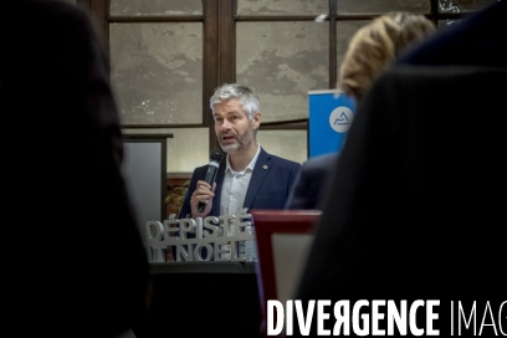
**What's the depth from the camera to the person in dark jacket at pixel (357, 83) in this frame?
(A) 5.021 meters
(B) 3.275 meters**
(B)

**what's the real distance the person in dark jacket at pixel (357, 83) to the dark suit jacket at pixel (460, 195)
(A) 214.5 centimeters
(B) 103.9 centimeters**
(B)

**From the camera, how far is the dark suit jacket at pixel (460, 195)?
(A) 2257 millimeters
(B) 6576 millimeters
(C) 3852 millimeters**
(A)

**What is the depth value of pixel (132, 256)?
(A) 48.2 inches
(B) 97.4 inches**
(B)

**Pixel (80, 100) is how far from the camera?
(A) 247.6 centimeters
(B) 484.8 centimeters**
(A)

